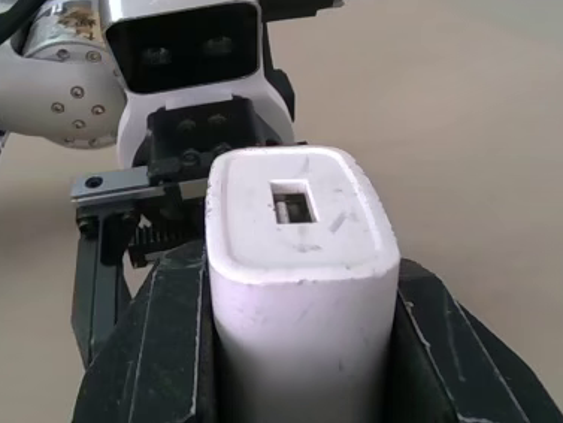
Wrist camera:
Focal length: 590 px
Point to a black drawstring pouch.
I can't see the black drawstring pouch here.
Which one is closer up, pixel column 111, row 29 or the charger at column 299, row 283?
The charger at column 299, row 283.
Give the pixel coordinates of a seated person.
I can't find the seated person in this picture.
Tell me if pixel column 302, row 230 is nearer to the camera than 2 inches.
No.
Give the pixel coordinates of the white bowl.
I can't answer that: there isn't a white bowl in the photo.
